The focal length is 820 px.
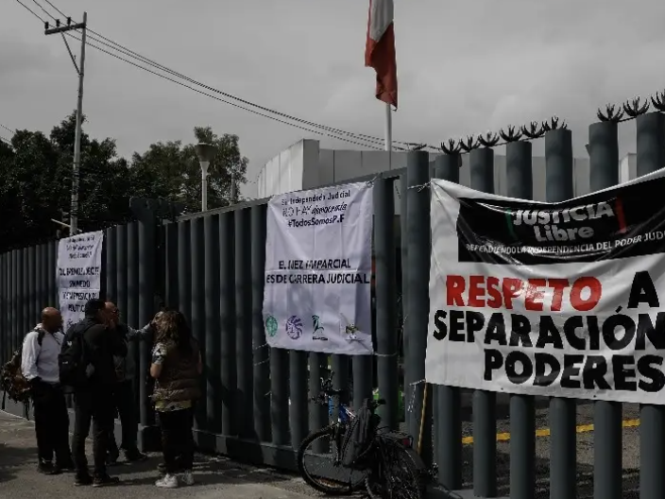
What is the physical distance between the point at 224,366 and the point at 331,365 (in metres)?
1.96

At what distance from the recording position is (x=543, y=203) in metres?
5.66

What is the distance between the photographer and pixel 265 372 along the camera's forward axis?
8.85 m

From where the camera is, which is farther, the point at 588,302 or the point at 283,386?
the point at 283,386

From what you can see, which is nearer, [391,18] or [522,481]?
[522,481]

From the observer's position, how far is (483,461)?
20.5ft

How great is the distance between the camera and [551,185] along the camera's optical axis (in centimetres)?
580

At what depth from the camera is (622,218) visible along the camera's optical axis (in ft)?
17.0

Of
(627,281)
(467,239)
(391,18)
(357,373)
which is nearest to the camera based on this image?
(627,281)

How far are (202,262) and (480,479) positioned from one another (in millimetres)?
4799

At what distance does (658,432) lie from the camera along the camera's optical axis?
5.04m

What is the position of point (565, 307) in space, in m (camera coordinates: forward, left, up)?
(5.48, -1.58, -0.40)

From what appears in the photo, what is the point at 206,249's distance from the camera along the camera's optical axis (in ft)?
31.7

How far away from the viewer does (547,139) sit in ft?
19.3

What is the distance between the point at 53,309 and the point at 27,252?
5288mm

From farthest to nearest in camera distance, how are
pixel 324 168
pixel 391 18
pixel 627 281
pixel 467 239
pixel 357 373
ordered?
pixel 324 168 > pixel 391 18 > pixel 357 373 > pixel 467 239 > pixel 627 281

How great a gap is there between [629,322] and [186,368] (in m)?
4.61

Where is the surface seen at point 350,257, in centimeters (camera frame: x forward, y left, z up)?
(756, -17, -7)

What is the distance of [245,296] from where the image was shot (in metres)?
9.14

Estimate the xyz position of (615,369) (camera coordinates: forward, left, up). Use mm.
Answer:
(5172, -1820, -776)

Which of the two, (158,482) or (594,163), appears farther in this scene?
(158,482)

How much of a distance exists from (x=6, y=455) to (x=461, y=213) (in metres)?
6.94

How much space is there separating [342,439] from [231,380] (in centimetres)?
246
